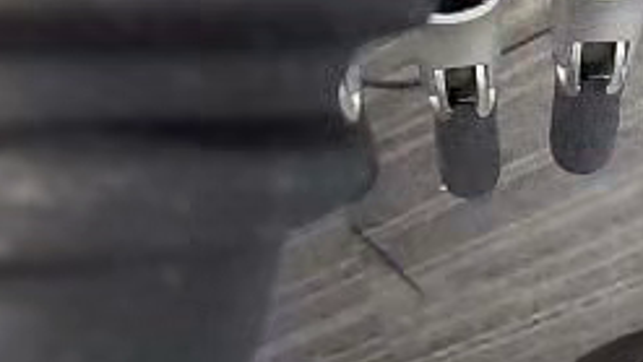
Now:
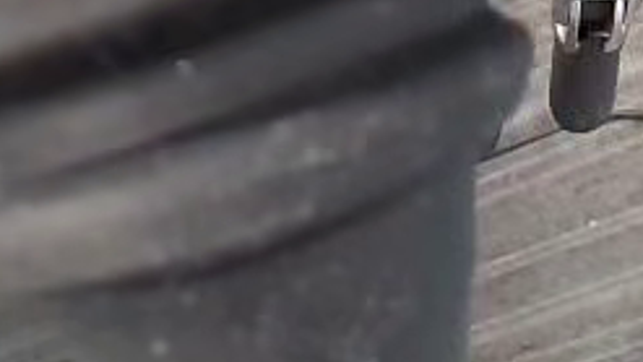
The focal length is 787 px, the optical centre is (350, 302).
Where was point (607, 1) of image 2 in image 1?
moved
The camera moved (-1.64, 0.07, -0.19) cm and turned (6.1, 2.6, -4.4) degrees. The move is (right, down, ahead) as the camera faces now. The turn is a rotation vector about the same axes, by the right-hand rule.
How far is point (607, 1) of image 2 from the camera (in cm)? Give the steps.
In image 1: it moved, so can't triangulate
Depth by eye ≈ 15.5 cm
